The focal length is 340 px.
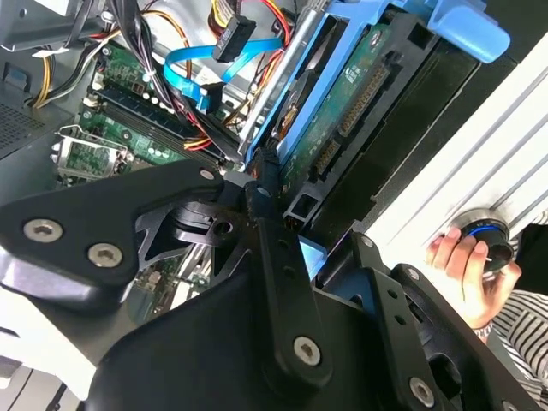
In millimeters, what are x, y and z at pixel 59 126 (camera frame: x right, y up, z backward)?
(-216, 79, -342)

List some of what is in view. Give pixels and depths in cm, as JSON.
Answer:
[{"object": "disk", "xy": [342, 110], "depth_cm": 10.8}]

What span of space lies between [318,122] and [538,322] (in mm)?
762

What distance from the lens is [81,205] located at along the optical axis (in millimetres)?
74

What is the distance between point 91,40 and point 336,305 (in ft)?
1.14

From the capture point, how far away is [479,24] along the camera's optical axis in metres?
0.08

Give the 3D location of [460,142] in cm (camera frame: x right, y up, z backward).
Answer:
(21.1, 6.9, -37.8)

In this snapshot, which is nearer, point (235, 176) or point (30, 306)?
point (30, 306)

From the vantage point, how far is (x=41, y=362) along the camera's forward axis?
6.6cm

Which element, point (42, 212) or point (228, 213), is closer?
point (42, 212)

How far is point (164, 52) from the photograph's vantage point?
332mm

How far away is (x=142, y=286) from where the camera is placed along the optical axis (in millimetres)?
438

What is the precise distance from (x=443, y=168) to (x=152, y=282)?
387 mm

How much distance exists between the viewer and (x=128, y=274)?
0.07 meters

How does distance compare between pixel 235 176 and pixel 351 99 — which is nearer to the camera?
pixel 351 99

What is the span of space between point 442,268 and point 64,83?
18.46 inches

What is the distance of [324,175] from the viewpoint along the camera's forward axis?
0.12 m

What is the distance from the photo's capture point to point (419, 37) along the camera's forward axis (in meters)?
0.09
